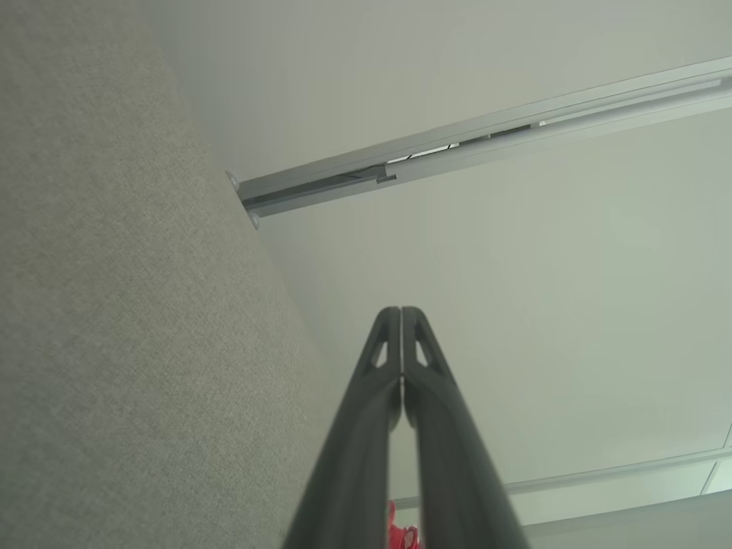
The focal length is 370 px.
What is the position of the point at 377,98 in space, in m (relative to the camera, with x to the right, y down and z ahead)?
(0.017, -0.262, 0.567)

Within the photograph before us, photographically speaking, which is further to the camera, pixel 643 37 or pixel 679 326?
pixel 679 326

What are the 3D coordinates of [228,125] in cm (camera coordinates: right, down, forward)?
(-20.8, -22.6, 59.7)

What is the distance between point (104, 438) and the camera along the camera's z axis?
17.0 cm

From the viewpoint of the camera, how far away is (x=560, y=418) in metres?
0.86

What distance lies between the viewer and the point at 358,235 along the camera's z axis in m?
0.69

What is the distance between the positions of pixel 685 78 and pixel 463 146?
34.2 centimetres

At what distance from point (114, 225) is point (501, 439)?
3.184 feet

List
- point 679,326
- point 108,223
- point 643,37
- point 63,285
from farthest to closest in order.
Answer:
point 679,326
point 643,37
point 108,223
point 63,285

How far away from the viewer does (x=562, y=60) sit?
0.52 metres

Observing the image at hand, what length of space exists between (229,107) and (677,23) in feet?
2.15

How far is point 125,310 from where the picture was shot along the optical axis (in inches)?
7.87

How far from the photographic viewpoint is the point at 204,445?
0.748 feet

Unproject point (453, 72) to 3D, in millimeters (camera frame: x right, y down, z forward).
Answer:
(127, -294, 542)

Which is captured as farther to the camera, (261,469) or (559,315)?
(559,315)

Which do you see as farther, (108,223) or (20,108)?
(108,223)

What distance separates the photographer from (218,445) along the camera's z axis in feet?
0.79

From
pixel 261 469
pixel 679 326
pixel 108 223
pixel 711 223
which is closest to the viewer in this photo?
pixel 108 223

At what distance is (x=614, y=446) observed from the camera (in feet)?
2.93

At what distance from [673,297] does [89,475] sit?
0.89 meters

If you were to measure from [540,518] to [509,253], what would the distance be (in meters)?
0.93

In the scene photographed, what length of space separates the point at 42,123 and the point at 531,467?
115.5 centimetres

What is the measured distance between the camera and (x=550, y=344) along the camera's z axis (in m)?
0.76
